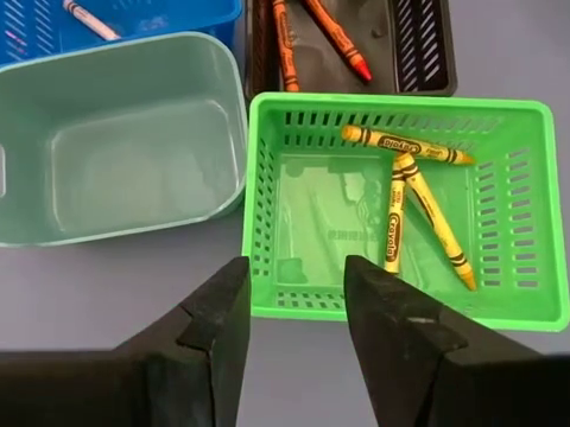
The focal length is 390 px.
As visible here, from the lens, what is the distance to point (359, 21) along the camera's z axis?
0.274 meters

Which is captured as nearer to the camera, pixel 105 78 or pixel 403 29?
pixel 105 78

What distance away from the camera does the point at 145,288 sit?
0.244 meters

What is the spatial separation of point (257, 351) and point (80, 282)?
4.87 inches

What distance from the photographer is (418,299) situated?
7.8 cm

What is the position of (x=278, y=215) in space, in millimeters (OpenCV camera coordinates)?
(-4, 1, 245)

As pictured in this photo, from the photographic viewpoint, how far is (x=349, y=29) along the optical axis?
0.273 m

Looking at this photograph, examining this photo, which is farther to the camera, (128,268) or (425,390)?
(128,268)

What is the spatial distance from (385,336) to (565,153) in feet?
0.803

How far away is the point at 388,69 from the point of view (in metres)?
0.267

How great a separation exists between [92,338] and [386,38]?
0.921ft

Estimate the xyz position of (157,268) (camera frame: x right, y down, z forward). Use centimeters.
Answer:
(-8.3, 3.6, 24.6)

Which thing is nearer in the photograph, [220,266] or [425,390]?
[425,390]

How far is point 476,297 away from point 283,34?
0.207 metres

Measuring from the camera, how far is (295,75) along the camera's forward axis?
26.0 cm

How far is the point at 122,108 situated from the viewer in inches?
10.14

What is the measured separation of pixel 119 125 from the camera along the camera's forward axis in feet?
0.854
